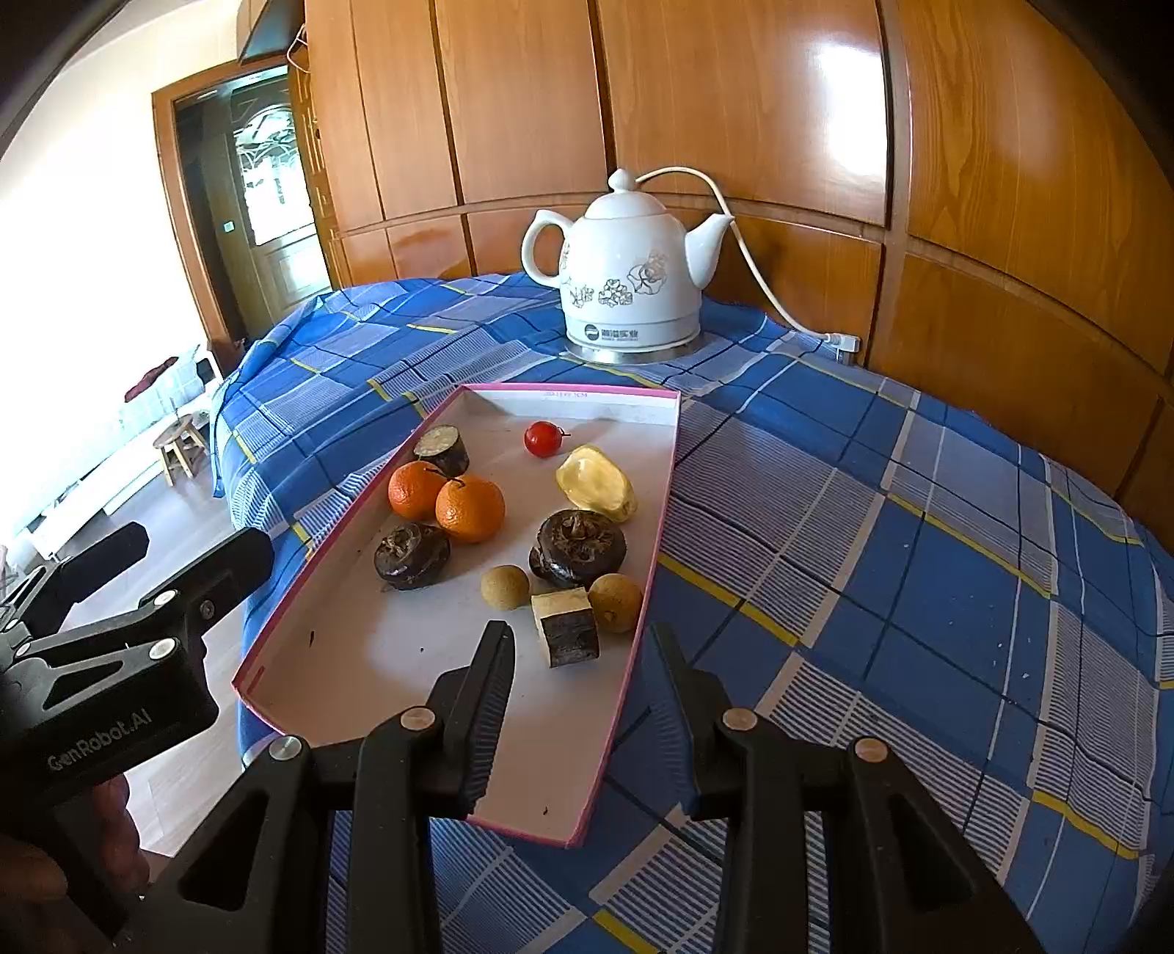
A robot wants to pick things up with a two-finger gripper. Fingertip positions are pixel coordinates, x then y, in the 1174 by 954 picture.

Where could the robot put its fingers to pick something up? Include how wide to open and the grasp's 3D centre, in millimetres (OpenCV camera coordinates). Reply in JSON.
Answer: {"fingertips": [[511, 440], [582, 451]], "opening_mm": 57, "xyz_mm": [-23, -49, 327]}

